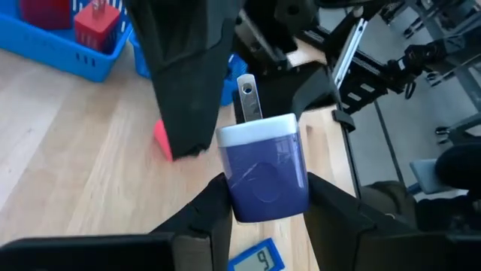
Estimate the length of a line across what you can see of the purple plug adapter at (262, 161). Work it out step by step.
Real size ≈ 5.7 cm
Endpoints: (246, 75), (274, 218)
Size in the image = √((274 − 246)² + (218 − 75)²) = 146 px
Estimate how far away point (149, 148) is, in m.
0.27
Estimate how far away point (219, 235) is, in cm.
7.2
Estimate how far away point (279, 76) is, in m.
0.14
